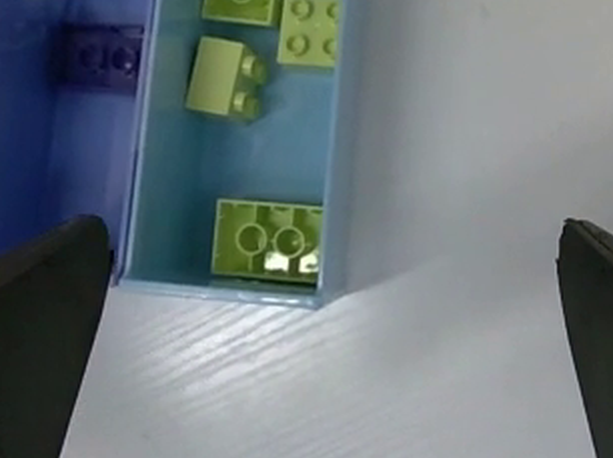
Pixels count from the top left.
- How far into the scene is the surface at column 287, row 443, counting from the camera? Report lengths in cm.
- Looks like 35.3 cm.
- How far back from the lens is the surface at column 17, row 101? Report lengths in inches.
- That's 13.5 in.
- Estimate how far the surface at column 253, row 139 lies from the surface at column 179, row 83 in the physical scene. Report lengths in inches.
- I get 1.9 in.
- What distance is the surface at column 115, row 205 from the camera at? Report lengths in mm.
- About 368 mm.
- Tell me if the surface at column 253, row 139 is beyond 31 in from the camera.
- no
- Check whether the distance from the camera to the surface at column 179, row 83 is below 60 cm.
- yes
